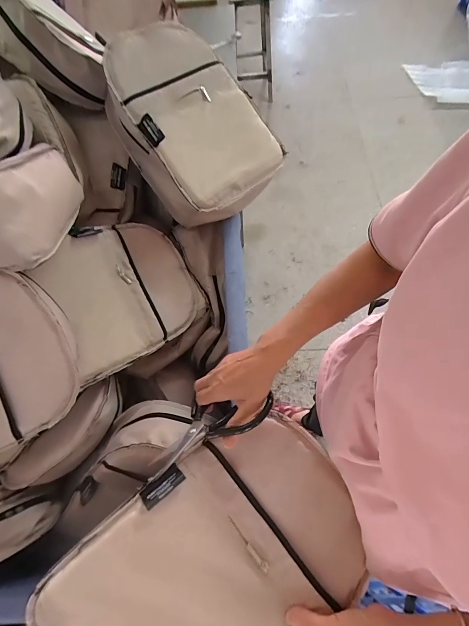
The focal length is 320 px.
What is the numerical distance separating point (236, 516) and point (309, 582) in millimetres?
114

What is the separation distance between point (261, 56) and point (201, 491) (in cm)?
222.6

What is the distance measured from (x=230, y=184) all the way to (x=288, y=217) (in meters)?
0.972

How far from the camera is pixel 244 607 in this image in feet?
1.264

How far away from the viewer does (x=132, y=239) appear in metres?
0.699

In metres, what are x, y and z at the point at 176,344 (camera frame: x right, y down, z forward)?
(-0.136, 0.074, 0.759)

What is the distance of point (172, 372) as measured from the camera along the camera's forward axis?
79.2cm

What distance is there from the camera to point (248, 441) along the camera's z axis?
1.476 feet

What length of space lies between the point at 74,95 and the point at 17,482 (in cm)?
76.7

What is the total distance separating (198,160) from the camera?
65.0 cm

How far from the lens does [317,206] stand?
5.466 feet

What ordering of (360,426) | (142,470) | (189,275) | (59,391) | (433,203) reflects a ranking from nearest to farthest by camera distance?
(433,203), (360,426), (59,391), (142,470), (189,275)

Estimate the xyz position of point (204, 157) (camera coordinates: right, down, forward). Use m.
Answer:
(-0.060, -0.315, 0.657)

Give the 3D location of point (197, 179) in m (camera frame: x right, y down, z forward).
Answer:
(-0.073, -0.265, 0.647)

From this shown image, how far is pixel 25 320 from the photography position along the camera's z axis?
478 millimetres

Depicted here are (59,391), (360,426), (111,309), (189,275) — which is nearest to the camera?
(360,426)

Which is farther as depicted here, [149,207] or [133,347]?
[149,207]

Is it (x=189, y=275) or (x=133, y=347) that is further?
(x=189, y=275)

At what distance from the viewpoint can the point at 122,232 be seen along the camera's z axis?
2.278 feet

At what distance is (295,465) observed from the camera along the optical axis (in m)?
0.445

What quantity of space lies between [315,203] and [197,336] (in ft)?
3.942

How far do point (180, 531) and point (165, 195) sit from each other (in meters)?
0.610

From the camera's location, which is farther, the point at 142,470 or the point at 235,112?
the point at 235,112
